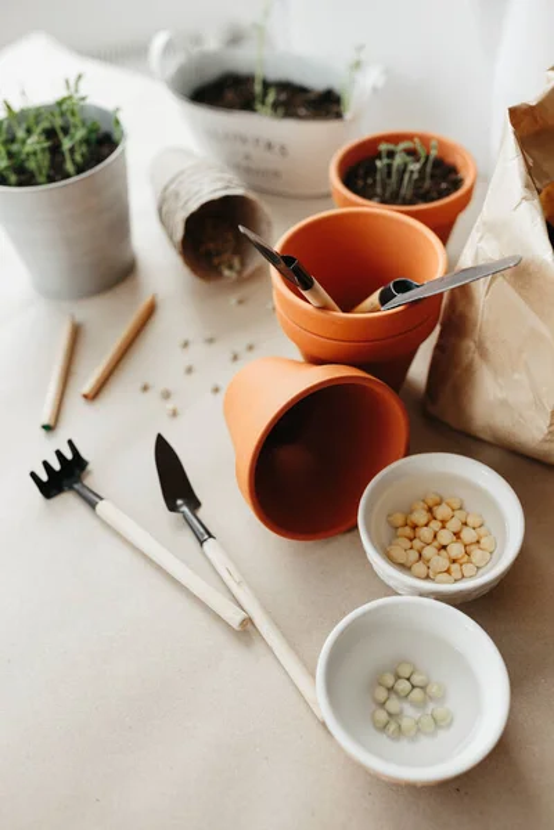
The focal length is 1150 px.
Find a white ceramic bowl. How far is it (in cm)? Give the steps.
Pixel: (431, 656)
Edge pixels: (331, 632), (496, 742)
Size in pixels = √((496 - 331)² + (742 - 632)²) = 198 px
Real size ≈ 9.1 cm
Depth = focal length · real size / size in pixels = 1150 · 9.1 / 198 = 52.9 cm
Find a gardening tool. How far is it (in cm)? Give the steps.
Pixel: (227, 567)
Edge pixels: (155, 443), (322, 720)
Size in pixels = √((322 - 155)² + (720 - 443)²) = 323 px
Real size ≈ 16.7 cm
Depth = focal length · real size / size in pixels = 1150 · 16.7 / 323 = 59.5 cm
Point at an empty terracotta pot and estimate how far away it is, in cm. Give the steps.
Pixel: (310, 441)
Edge pixels: (299, 538), (319, 367)
Size in pixels = √((319 - 299)² + (538 - 367)²) = 172 px
Real size ≈ 9.2 cm
Depth = focal length · real size / size in pixels = 1150 · 9.2 / 172 = 61.5 cm
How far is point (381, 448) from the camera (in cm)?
60.9
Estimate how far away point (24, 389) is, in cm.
68.8
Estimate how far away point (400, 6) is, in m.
0.785
